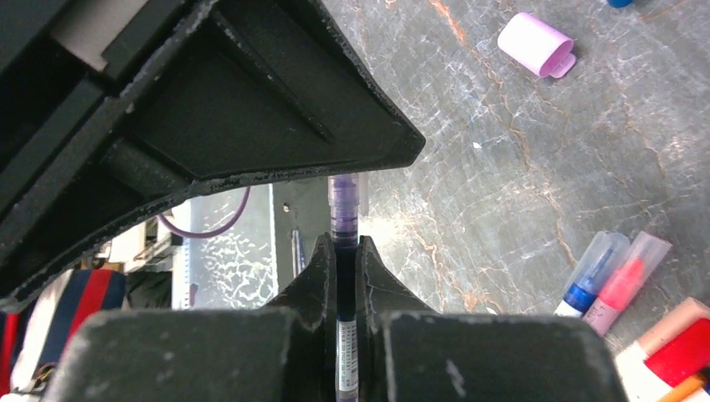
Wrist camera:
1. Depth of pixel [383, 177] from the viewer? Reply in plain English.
Pixel [383, 177] is at a depth of 31.7 centimetres.
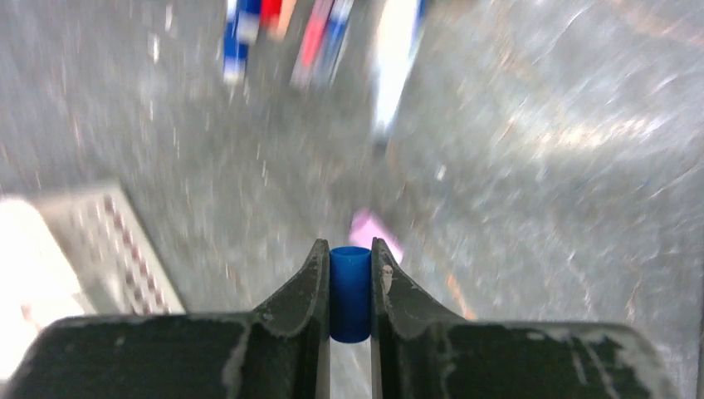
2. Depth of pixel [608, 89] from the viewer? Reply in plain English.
Pixel [608, 89] is at a depth of 21.5 centimetres.
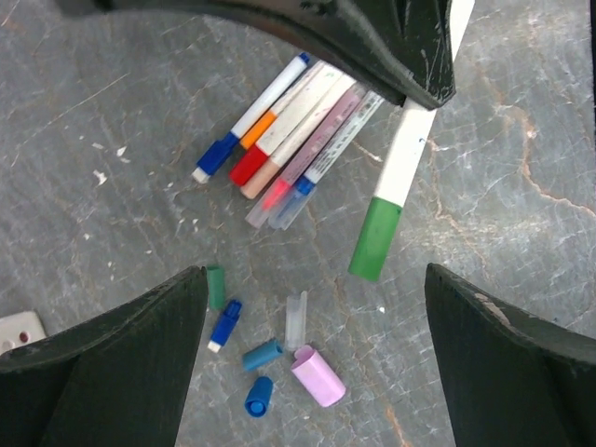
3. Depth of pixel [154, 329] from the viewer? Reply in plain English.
Pixel [154, 329] is at a depth of 10.3 centimetres.
